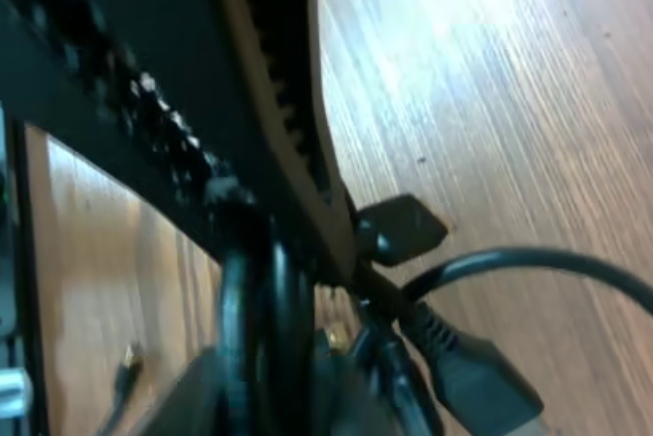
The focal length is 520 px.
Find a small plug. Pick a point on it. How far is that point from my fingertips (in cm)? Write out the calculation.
Where the fingertips would meet: pixel (273, 373), depth: about 9.5 cm
Small plug: pixel (487, 393), depth: about 12.2 cm
Forward = object depth - fingertip depth = 12.2 - 9.5 = 2.7 cm
Right of the fingertips: about 5.1 cm
Down from the fingertips: about 1.5 cm
Straight-line distance = sqrt(forward^2 + right^2 + down^2) = sqrt(2.7^2 + 5.1^2 + 1.5^2) = 6.0 cm
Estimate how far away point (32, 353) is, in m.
0.358
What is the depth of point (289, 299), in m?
0.092
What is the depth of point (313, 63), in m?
0.104
